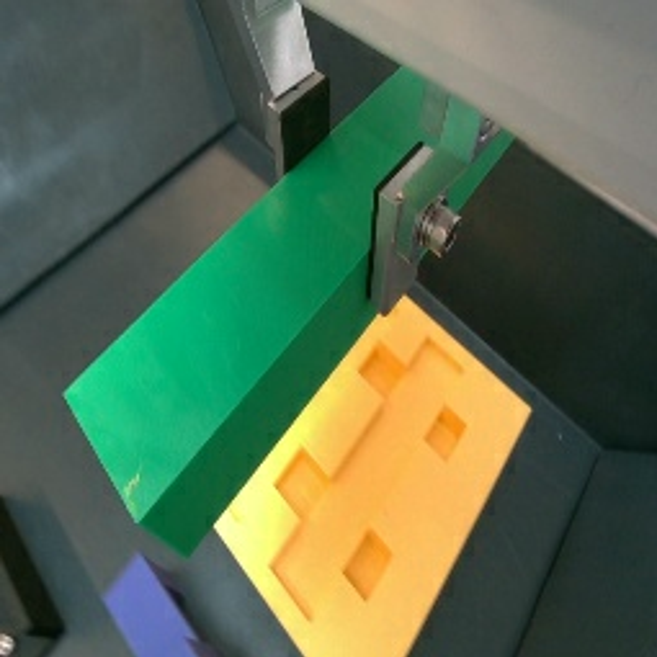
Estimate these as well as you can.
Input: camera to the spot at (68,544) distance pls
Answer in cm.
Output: Somewhere near 34.1 cm.
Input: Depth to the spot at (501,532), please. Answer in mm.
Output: Estimated at 356 mm.
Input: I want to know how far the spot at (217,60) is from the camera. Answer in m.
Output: Around 0.553 m.
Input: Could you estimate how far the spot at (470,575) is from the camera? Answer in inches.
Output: About 13.4 in.
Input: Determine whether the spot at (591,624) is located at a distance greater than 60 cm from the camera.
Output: no
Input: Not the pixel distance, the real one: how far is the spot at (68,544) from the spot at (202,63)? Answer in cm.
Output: I'd say 46.2 cm.
